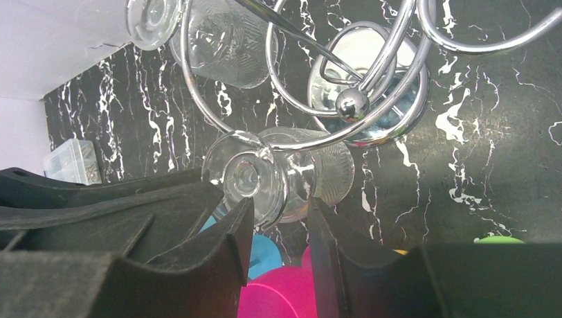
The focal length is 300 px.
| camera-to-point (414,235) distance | 34.5 cm |
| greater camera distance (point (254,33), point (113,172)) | point (113,172) |
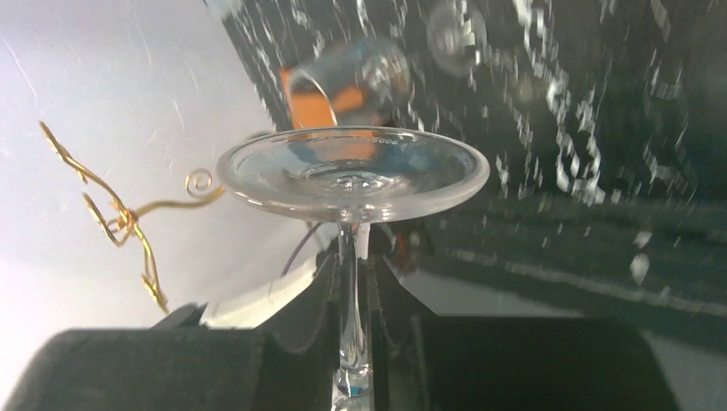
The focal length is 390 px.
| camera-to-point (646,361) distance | 3.2 cm |
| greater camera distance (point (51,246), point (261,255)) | point (261,255) |
